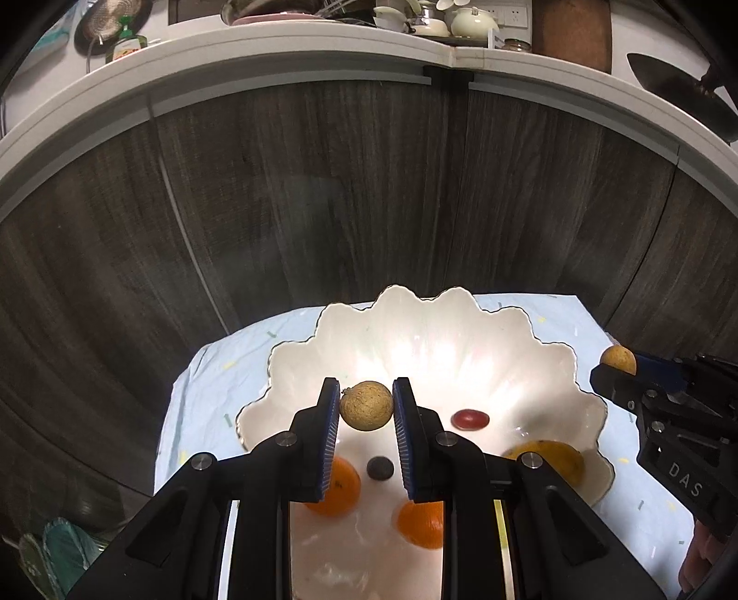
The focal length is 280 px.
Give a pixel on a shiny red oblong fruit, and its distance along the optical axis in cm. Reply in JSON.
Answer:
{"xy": [470, 419], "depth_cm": 21.4}

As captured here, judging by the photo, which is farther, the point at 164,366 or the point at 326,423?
the point at 164,366

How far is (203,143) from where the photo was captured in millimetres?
209

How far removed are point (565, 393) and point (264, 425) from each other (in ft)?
0.808

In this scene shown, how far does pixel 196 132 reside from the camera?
0.197 m

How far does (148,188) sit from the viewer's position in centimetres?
19.5

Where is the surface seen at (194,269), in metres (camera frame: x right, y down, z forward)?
(-0.196, -0.051, 0.280)

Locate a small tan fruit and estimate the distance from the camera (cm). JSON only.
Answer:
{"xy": [366, 406], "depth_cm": 10.5}

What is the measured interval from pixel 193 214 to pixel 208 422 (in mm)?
211

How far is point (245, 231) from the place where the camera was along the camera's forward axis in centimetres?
30.0

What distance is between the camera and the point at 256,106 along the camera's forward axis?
0.220 m

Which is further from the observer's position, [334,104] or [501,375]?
[334,104]

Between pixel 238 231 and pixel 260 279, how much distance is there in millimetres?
78

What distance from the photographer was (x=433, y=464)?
0.068m

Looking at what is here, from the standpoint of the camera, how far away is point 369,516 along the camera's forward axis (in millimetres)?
173

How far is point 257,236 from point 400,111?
0.270 meters

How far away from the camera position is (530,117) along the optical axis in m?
0.282

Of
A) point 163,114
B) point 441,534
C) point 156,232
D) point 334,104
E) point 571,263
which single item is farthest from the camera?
point 571,263

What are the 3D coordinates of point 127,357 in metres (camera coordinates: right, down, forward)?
(-0.300, 0.055, 0.261)
